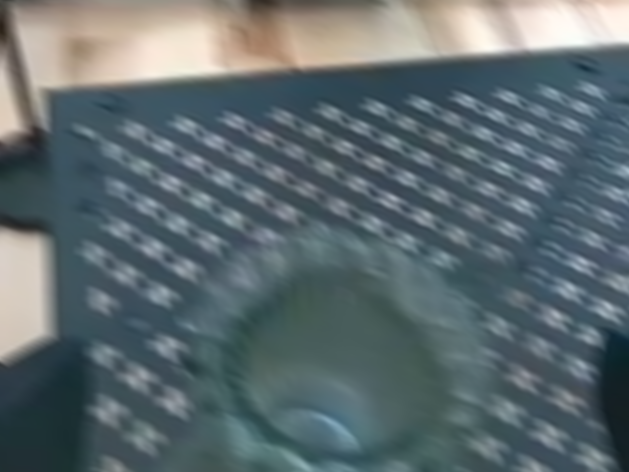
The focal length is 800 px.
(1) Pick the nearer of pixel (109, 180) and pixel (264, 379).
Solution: pixel (264, 379)
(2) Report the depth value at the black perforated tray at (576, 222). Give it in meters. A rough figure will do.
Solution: 0.24
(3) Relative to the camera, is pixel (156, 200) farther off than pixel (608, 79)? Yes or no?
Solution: no
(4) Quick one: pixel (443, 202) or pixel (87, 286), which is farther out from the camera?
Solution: pixel (443, 202)
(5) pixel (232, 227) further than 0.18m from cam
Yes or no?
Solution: yes
